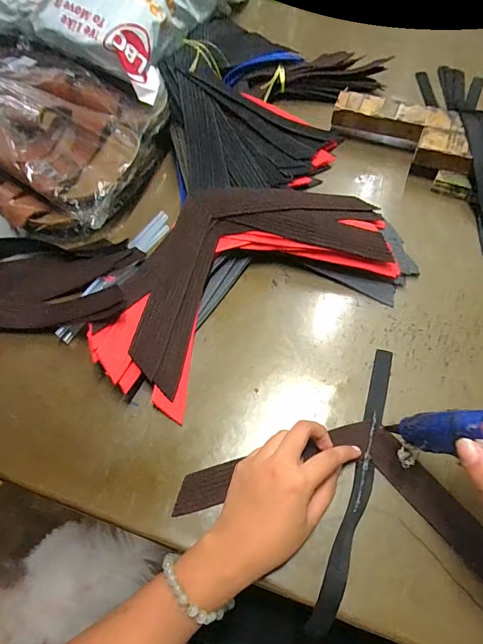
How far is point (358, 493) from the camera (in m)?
0.335
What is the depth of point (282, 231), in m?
0.372
